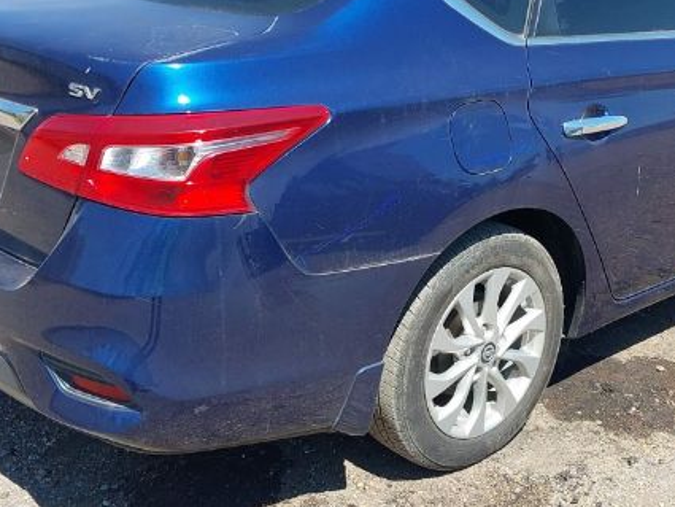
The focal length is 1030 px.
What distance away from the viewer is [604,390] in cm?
368

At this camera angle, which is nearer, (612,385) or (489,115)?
(489,115)

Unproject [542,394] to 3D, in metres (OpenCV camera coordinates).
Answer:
(0.71, 0.49, 3.59)

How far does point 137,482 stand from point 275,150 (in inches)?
48.7

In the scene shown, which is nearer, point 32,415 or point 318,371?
point 318,371

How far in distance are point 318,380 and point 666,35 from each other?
5.61 ft

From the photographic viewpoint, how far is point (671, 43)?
3.35 m

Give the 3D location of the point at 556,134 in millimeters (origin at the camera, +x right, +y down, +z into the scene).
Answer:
(637, -345, 2943)

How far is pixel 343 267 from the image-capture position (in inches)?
100

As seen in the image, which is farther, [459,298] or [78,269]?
[459,298]

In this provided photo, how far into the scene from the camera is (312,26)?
2.56 meters

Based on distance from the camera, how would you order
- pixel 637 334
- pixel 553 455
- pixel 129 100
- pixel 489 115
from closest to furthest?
1. pixel 129 100
2. pixel 489 115
3. pixel 553 455
4. pixel 637 334

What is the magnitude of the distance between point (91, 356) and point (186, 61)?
2.34 ft

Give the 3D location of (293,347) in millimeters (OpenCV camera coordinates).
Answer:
(-105, 226, 2555)

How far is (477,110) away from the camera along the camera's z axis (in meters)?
2.76

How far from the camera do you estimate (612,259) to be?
10.9 feet

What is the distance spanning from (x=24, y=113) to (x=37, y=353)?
574 millimetres

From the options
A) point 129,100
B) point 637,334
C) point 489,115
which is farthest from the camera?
point 637,334

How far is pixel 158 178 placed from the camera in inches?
91.6

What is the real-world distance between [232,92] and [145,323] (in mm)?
554

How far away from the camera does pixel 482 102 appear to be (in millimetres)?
2765

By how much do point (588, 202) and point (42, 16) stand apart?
5.41ft

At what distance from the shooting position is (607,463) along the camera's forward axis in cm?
324
